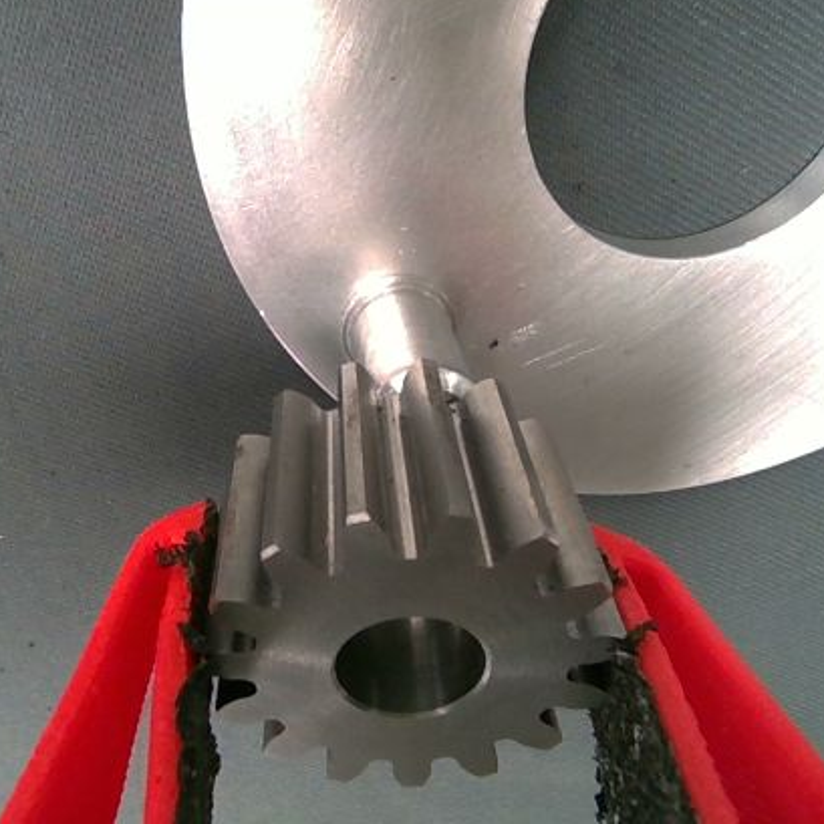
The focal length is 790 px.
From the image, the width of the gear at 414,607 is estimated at 0.04 m.
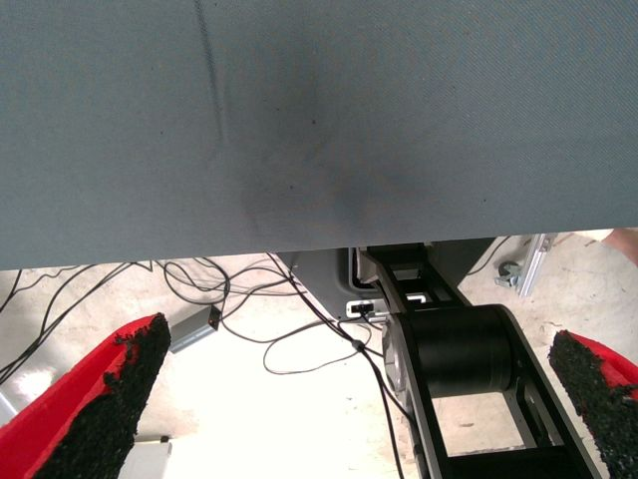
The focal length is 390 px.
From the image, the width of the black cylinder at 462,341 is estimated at 0.12 m.
